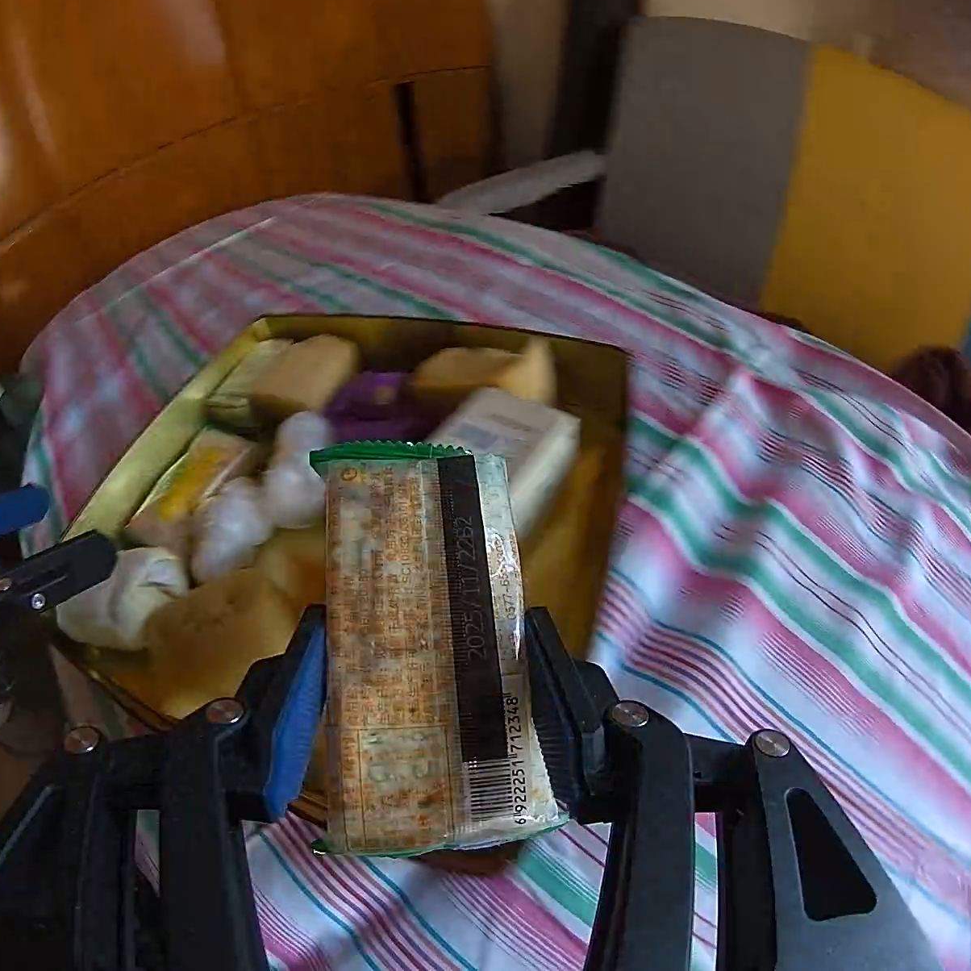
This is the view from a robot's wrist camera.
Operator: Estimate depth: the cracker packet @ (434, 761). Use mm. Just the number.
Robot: 94
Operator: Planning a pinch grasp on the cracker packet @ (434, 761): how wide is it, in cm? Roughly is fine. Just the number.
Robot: 4
